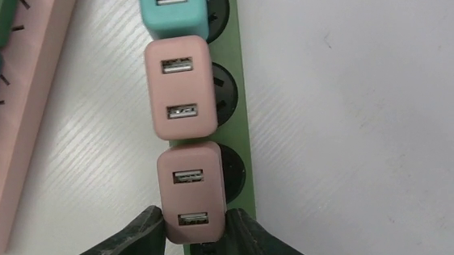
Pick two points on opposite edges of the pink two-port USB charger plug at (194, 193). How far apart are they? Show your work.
Physical size ≈ 2.6 cm
Endpoints: (161, 197), (223, 190)
Size in the image = √((223 − 161)² + (197 − 190)²) = 62 px
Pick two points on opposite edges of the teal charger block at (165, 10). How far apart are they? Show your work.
Physical size ≈ 2.6 cm
Endpoints: (140, 10), (208, 10)
Size in the image = 208 − 140 = 68 px
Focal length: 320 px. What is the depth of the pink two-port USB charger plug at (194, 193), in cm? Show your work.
Distance = focal length × physical size / size in the image = 320 × 2.6 / 62 = 13.4 cm
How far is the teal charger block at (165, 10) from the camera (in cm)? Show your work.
Distance = focal length × physical size / size in the image = 320 × 2.6 / 68 = 12.2 cm
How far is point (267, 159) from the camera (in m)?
0.207
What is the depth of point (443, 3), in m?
0.192
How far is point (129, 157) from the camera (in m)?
0.207
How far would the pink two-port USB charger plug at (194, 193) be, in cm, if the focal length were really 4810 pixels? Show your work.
Distance = focal length × physical size / size in the image = 4810 × 2.6 / 62 = 201.7 cm
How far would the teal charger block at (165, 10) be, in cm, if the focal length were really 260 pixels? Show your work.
Distance = focal length × physical size / size in the image = 260 × 2.6 / 68 = 9.9 cm
